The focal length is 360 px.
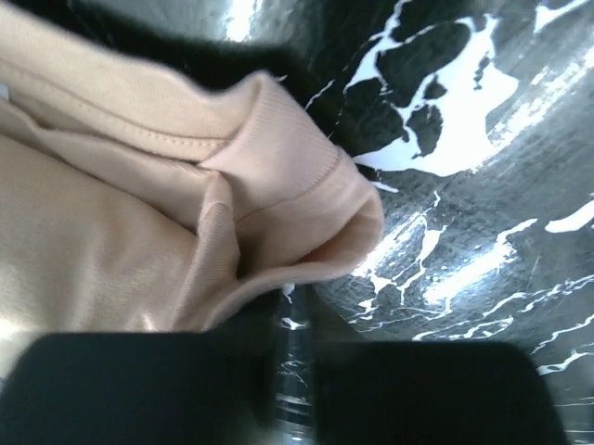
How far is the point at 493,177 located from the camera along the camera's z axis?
0.318 ft

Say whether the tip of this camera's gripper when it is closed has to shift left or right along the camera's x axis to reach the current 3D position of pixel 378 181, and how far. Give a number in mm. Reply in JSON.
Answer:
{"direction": "right", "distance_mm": 25}

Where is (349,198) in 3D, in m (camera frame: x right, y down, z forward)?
(0.013, -0.007, 0.096)

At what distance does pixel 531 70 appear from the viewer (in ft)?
0.24

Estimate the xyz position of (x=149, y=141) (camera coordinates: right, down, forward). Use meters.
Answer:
(-0.038, -0.022, 0.093)

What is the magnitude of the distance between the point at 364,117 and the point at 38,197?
8.9 centimetres

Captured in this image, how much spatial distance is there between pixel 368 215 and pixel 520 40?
0.05 m

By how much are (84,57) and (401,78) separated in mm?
70

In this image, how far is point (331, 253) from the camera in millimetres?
102

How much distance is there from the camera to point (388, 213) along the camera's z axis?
0.11 meters

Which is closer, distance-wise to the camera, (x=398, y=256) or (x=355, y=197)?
(x=355, y=197)

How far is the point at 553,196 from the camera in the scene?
99 millimetres

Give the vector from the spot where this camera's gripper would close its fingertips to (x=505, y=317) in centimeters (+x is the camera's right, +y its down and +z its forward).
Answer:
(9.0, 2.0, 0.4)

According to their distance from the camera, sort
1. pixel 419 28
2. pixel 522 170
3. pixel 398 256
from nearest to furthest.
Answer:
pixel 419 28 → pixel 522 170 → pixel 398 256

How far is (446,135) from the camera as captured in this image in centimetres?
9.0

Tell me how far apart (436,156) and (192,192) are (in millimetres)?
66

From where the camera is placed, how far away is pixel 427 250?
4.97 inches

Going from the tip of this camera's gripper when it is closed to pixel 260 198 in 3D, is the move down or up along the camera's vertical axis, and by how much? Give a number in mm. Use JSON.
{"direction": "up", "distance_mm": 27}

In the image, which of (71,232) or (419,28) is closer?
(419,28)

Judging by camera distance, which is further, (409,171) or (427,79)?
(409,171)

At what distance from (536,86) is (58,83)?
10.9cm

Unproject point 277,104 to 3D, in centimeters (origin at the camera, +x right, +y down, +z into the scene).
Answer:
(-0.5, -2.7, 8.1)

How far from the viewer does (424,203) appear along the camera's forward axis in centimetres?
10.9

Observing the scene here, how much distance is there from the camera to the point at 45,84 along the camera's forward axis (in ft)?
0.29

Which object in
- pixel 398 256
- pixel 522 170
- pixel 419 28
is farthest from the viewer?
pixel 398 256

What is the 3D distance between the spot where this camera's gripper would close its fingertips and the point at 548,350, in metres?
0.13
